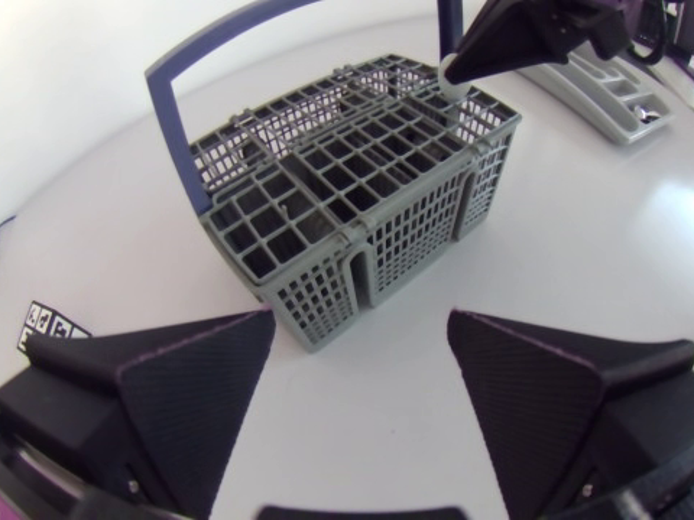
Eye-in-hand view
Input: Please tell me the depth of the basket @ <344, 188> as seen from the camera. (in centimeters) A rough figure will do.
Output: 18 cm
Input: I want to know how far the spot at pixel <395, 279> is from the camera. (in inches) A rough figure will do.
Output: 10 in
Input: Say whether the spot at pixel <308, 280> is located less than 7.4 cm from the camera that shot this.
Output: No
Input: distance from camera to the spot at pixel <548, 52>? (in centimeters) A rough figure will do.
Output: 13 cm
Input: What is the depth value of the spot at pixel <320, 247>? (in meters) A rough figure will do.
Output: 0.15 m
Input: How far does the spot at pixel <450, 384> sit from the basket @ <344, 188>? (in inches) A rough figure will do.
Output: 6 in
